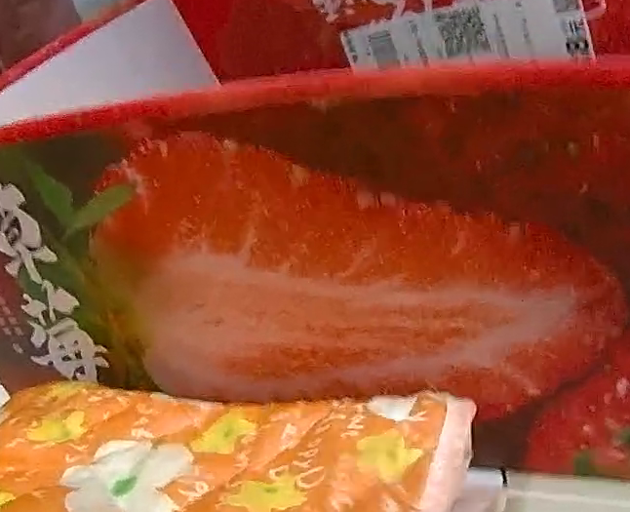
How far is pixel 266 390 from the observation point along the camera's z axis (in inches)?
9.04

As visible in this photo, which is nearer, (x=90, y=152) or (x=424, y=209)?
(x=424, y=209)

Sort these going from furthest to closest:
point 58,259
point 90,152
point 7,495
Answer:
point 58,259, point 90,152, point 7,495

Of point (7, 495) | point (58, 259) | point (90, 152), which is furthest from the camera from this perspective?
point (58, 259)

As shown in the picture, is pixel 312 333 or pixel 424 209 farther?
pixel 312 333

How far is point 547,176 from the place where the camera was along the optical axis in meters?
0.155

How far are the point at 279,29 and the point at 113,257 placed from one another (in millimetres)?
224

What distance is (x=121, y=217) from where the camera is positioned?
8.18 inches

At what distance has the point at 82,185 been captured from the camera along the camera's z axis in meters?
0.205

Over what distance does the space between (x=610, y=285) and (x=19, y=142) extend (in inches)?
6.60

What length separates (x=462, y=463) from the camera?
15.5 cm

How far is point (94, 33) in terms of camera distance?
34.9cm

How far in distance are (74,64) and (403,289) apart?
0.741 ft

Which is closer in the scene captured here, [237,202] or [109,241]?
[237,202]

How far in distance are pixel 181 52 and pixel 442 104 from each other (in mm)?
285

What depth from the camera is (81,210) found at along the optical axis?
0.694 feet

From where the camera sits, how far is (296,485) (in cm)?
15.2

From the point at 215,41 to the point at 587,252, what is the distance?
0.308 meters

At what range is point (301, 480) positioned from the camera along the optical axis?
153 mm

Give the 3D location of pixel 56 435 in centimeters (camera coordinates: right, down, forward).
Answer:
(-7.1, 4.8, 18.6)

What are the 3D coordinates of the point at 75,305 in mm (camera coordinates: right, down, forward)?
(-82, 16, 239)

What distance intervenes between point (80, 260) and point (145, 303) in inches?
1.00

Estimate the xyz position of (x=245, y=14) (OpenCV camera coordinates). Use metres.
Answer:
(-0.038, -0.139, 0.400)
